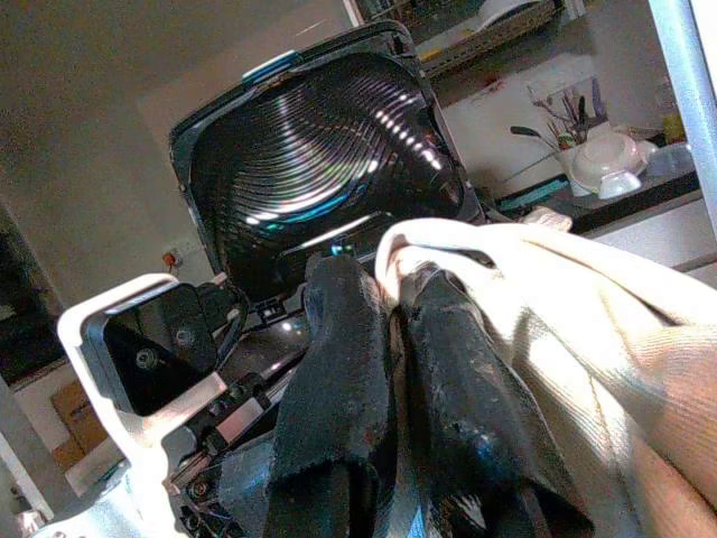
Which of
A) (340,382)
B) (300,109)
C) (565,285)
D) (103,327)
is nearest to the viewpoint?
(340,382)

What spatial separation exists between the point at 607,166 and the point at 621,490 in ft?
3.580

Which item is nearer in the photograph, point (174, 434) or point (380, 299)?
point (380, 299)

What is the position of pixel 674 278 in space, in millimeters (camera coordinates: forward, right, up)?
(84, 59, -3)

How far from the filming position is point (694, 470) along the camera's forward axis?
0.213ft

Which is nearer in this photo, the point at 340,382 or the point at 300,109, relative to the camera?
the point at 340,382

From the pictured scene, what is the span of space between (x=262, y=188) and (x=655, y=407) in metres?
0.739

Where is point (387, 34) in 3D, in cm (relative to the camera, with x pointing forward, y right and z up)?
(71.0, 4.3, 35.7)

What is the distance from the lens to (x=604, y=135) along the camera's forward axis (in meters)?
1.050

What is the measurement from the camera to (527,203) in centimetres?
125.0

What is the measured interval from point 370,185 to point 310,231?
0.416 feet

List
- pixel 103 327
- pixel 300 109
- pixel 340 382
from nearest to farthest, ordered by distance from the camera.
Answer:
pixel 340 382 → pixel 103 327 → pixel 300 109

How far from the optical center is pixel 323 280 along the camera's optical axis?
8.6 centimetres

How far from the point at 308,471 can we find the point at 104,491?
15.0cm

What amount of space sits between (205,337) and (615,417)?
131 millimetres

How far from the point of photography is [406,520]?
0.071 m

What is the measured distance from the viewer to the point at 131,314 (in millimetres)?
140

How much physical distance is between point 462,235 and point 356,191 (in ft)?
2.119

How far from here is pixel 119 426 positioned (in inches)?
5.71

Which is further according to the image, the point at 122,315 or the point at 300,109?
the point at 300,109

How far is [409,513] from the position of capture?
72mm

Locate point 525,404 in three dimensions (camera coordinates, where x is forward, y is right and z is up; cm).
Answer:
(6.1, 2.2, -1.9)

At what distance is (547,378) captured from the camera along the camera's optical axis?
84 mm
